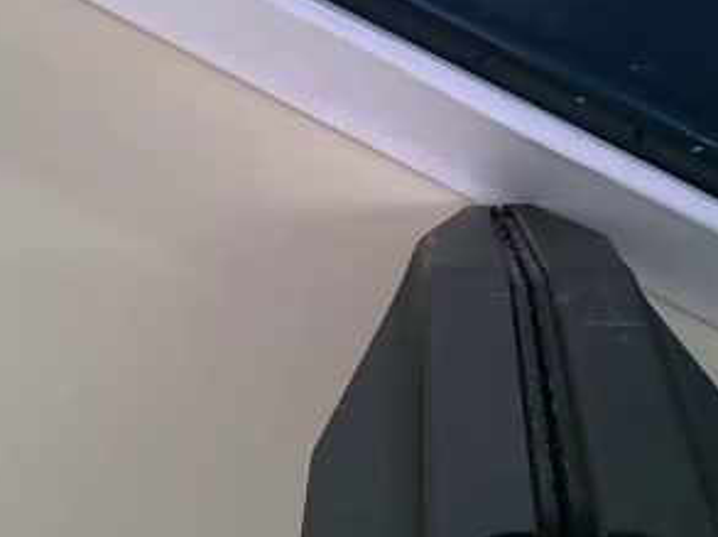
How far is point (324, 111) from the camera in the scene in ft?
0.326

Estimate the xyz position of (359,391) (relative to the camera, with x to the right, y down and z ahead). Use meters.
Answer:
(0.000, 0.009, 0.071)

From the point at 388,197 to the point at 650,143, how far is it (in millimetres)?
29

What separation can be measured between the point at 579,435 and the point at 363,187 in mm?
45

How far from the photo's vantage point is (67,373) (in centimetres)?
9.4

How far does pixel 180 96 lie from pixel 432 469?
0.057 metres

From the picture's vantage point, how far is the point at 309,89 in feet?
0.319

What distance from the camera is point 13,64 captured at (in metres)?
0.103

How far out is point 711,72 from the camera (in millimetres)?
87

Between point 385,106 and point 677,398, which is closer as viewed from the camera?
point 677,398

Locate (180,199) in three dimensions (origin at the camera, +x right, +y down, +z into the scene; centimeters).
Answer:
(-1.8, -0.7, 10.1)

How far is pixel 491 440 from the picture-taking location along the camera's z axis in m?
0.062

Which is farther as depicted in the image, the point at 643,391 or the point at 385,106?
the point at 385,106

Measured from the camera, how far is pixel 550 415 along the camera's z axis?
0.213 ft

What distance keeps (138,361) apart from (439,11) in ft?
0.144

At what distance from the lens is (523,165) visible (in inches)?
3.54

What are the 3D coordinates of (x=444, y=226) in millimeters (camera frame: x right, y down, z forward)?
(8, -4, 85)

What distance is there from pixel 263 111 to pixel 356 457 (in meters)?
0.049

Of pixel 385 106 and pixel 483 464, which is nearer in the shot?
pixel 483 464

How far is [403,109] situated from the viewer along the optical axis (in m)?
0.092

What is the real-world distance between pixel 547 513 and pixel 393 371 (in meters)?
0.016
